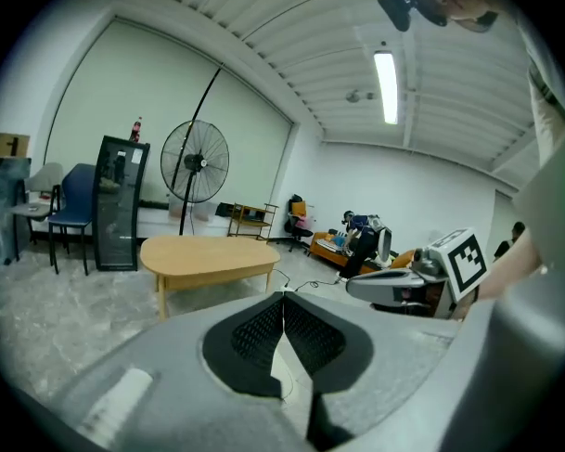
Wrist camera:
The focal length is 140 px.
what is distance of the point at <382, 276> to the camera
Answer in cm. Round it. -> The point at <382, 276> appears at a camera distance of 20 centimeters.
Guess how far the point at <402, 193> is from the lens. Answer in cm. Round it. -> The distance from the camera to the point at <402, 193> is 226 centimeters.
Report the depth difference of the point at <288, 171> with respect to the point at <243, 268>. Answer in cm. Round it. -> From the viewpoint, the point at <288, 171> is farther than the point at <243, 268> by approximately 186 centimeters.
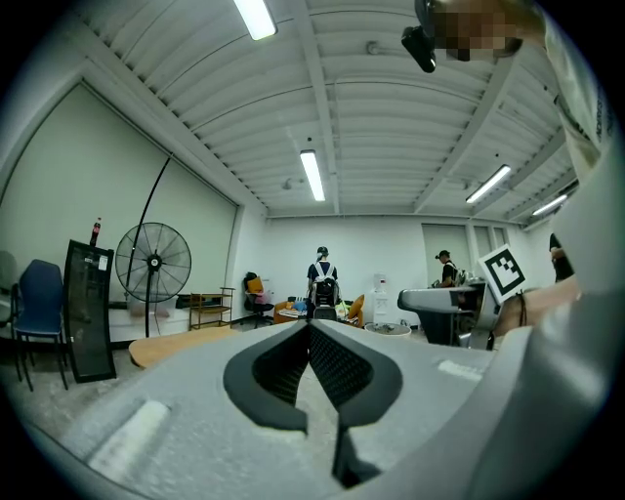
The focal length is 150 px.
what is distance of the point at <438, 239> to the camera
Answer in cm. Round it. -> The point at <438, 239> appears at a camera distance of 312 centimeters.
Guess how far the point at <420, 257> is from the lens. Answer in cm. Round it. -> The distance from the camera to the point at <420, 257> is 309 centimeters.
Report the depth difference of the point at <442, 217> with respect to the point at <348, 146>. Answer in cm. Round it. -> From the viewpoint, the point at <442, 217> is farther than the point at <348, 146> by approximately 130 centimeters.
